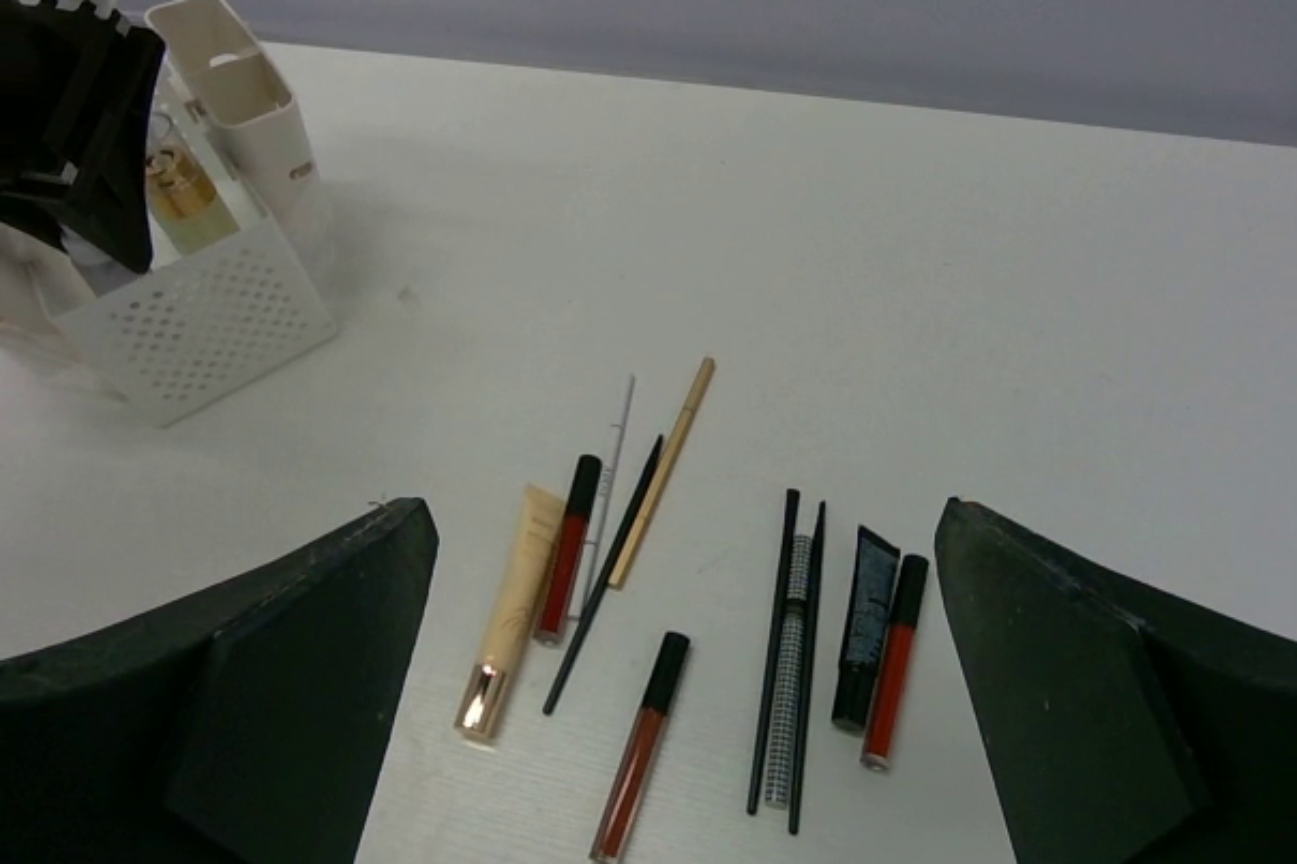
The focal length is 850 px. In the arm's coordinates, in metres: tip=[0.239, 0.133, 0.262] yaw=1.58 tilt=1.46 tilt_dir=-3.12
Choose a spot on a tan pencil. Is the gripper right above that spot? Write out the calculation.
Tan pencil: at (661, 472)
Where the gripper would land: (706, 798)
Gap right in the picture ~ -0.023 m
Gap up in the picture ~ 0.163 m
Picture right, in the arm's axes = (cos(yaw), sin(yaw)) = (cos(1.58), sin(1.58)) = (-0.009, 1.000)
Picture up, in the arm's axes = (-sin(yaw), cos(yaw)) = (-1.000, -0.009)
Move = gap right * picture right + gap up * picture up = -0.023 * (-0.009, 1.000) + 0.163 * (-1.000, -0.009) = (-0.163, -0.024) m
New position = tip + move = (0.239, 0.133) + (-0.163, -0.024) = (0.076, 0.109) m
Length of the move = sqrt((-0.163)**2 + (-0.024)**2) = 0.165 m
Lined up (within 0.02 m)? 0.165 >= 0.02, so no
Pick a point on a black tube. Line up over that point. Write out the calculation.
Black tube: at (865, 607)
Where the gripper would land: (706, 798)
Gap right in the picture ~ 0.076 m
Gap up in the picture ~ 0.081 m
Picture right, in the arm's axes = (cos(yaw), sin(yaw)) = (cos(1.58), sin(1.58)) = (-0.009, 1.000)
Picture up, in the arm's axes = (-sin(yaw), cos(yaw)) = (-1.000, -0.009)
Move = gap right * picture right + gap up * picture up = 0.076 * (-0.009, 1.000) + 0.081 * (-1.000, -0.009) = (-0.082, 0.075) m
New position = tip + move = (0.239, 0.133) + (-0.082, 0.075) = (0.157, 0.208) m
Length of the move = sqrt((-0.082)**2 + 0.075**2) = 0.111 m
Lined up already (within 0.02 m)? 0.111 >= 0.02, so no
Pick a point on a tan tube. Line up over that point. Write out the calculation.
Tan tube: at (511, 607)
Where the gripper would land: (706, 798)
Gap right in the picture ~ -0.093 m
Gap up in the picture ~ 0.082 m
Picture right, in the arm's axes = (cos(yaw), sin(yaw)) = (cos(1.58), sin(1.58)) = (-0.009, 1.000)
Picture up, in the arm's axes = (-sin(yaw), cos(yaw)) = (-1.000, -0.009)
Move = gap right * picture right + gap up * picture up = -0.093 * (-0.009, 1.000) + 0.082 * (-1.000, -0.009) = (-0.081, -0.094) m
New position = tip + move = (0.239, 0.133) + (-0.081, -0.094) = (0.158, 0.039) m
Length of the move = sqrt((-0.081)**2 + (-0.094)**2) = 0.124 m
Lined up already (within 0.02 m)? 0.124 >= 0.02, so no
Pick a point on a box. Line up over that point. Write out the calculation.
Box: at (194, 318)
Where the gripper would land: (706, 798)
Gap right in the picture ~ -0.280 m
Gap up in the picture ~ 0.231 m
Picture right, in the arm's axes = (cos(yaw), sin(yaw)) = (cos(1.58), sin(1.58)) = (-0.009, 1.000)
Picture up, in the arm's axes = (-sin(yaw), cos(yaw)) = (-1.000, -0.009)
Move = gap right * picture right + gap up * picture up = -0.280 * (-0.009, 1.000) + 0.231 * (-1.000, -0.009) = (-0.228, -0.282) m
New position = tip + move = (0.239, 0.133) + (-0.228, -0.282) = (0.011, -0.149) m
Length of the move = sqrt((-0.228)**2 + (-0.282)**2) = 0.363 m
Lined up already (within 0.02 m)? 0.363 >= 0.02, so no
